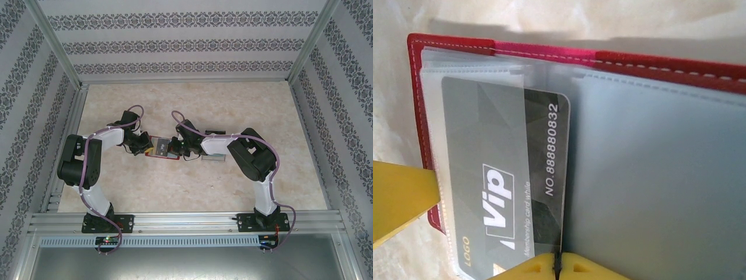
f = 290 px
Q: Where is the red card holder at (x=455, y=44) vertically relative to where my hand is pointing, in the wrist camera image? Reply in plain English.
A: Approximately 2.6 inches up.
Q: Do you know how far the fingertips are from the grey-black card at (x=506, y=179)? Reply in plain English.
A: The grey-black card at (x=506, y=179) is 1.3 inches away.
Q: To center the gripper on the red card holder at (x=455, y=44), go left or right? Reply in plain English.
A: Going by the photo, left.
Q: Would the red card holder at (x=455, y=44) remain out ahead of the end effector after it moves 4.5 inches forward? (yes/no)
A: no
